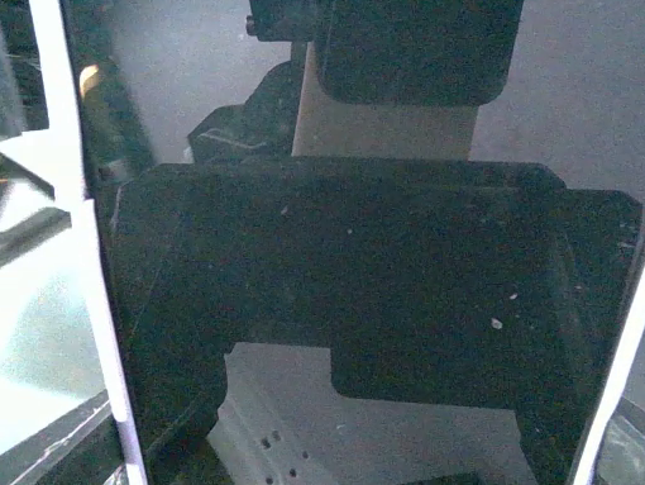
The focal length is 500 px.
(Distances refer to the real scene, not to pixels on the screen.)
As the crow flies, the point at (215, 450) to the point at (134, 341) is 2.1 cm.
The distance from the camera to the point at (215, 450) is 7.5 cm.
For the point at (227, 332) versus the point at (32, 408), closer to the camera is the point at (227, 332).
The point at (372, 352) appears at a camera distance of 6.8 cm.
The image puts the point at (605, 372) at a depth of 6.6 cm.
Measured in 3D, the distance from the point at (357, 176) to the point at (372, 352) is 2.4 cm.
